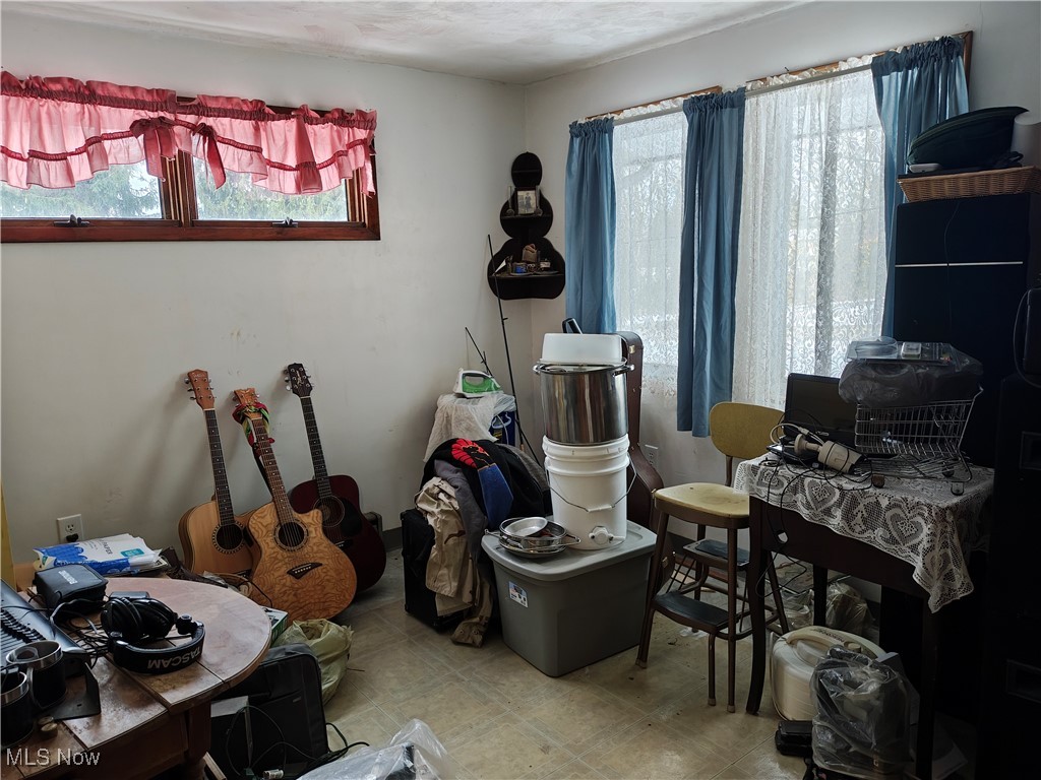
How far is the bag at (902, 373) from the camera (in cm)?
204.2
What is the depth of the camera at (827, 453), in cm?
213.0
